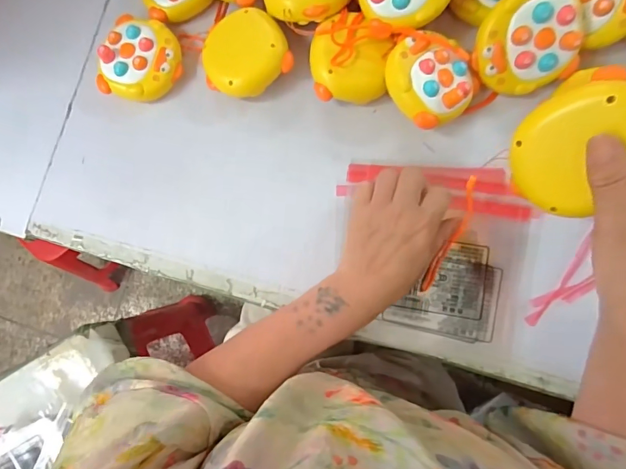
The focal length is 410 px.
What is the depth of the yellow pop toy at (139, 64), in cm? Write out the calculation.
Edges: (97, 57), (182, 57)
True size ~ 9.0 cm
Size in the image = 182 - 97 = 85 px
Distance from the camera = focal length * true size / size in the image = 410 * 9.0 / 85 = 43.4 cm
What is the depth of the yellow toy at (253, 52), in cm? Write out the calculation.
Edges: (200, 56), (293, 56)
True size ~ 9.4 cm
Size in the image = 293 - 200 = 93 px
Distance from the camera = focal length * true size / size in the image = 410 * 9.4 / 93 = 41.4 cm
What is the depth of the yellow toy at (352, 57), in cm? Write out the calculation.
Edges: (352, 11), (352, 104)
True size ~ 9.0 cm
Size in the image = 104 - 11 = 93 px
Distance from the camera = focal length * true size / size in the image = 410 * 9.0 / 93 = 39.7 cm
